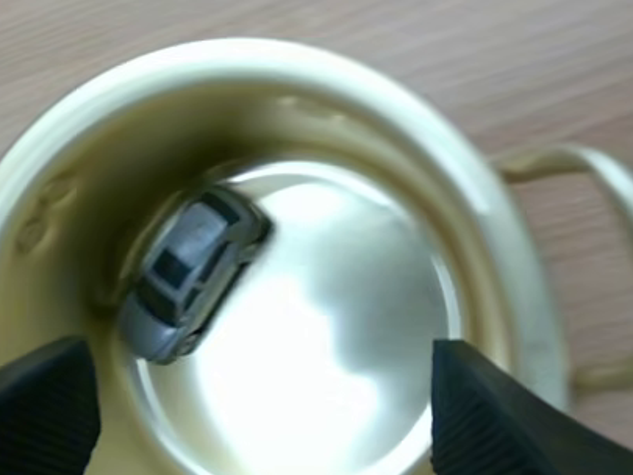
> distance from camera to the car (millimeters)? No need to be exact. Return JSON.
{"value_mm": 202}
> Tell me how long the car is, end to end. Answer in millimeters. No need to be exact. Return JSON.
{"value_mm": 68}
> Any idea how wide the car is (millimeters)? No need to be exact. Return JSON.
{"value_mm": 31}
